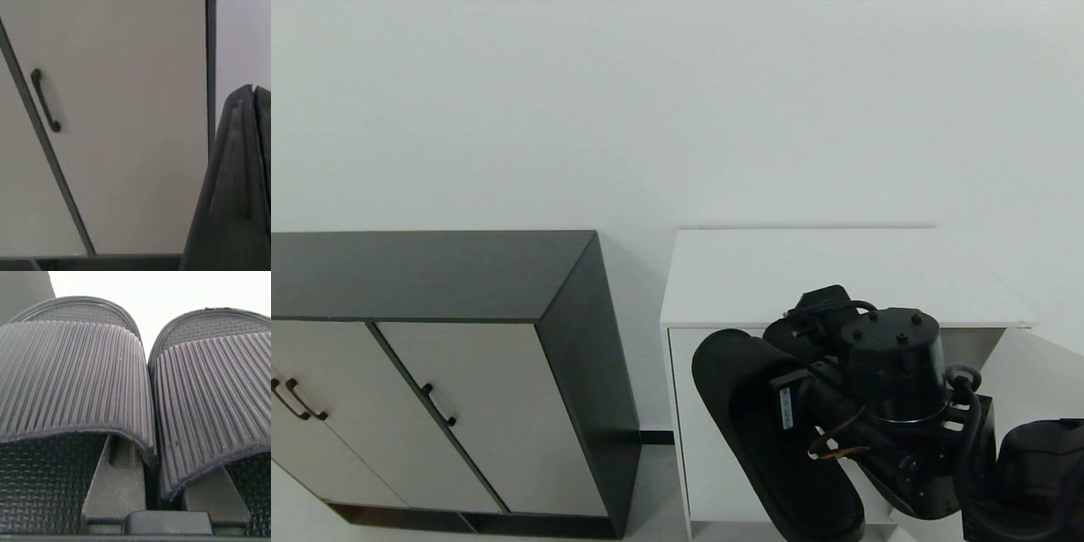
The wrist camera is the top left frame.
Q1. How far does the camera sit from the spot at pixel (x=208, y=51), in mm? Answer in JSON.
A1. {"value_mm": 504}

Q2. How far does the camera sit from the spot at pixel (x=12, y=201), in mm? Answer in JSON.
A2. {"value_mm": 789}

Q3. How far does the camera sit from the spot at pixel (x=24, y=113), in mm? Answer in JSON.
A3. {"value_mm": 626}

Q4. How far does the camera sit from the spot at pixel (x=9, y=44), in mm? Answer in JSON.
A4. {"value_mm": 545}

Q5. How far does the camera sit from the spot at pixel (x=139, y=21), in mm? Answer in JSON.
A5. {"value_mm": 491}

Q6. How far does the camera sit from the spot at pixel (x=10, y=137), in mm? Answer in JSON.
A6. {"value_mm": 668}

